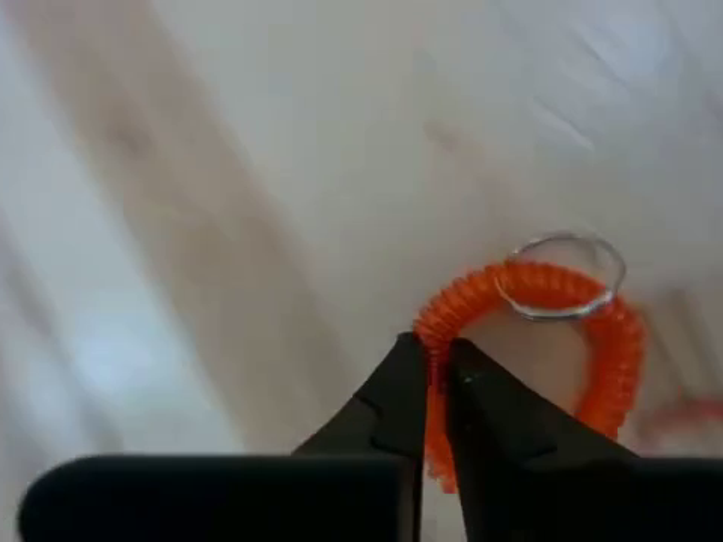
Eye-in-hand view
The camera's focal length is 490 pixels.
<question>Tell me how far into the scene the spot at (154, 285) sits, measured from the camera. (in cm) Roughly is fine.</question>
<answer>Around 13 centimetres.</answer>
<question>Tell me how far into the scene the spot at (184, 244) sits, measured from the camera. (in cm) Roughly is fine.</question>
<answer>Around 13 centimetres.</answer>
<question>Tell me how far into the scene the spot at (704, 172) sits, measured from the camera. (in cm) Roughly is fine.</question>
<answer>Around 9 centimetres.</answer>
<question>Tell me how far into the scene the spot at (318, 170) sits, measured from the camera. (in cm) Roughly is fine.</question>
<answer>Around 11 centimetres.</answer>
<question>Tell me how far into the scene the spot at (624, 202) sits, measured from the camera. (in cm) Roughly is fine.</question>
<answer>Around 10 centimetres.</answer>
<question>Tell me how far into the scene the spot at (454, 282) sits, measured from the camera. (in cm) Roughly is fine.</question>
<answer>Around 11 centimetres.</answer>
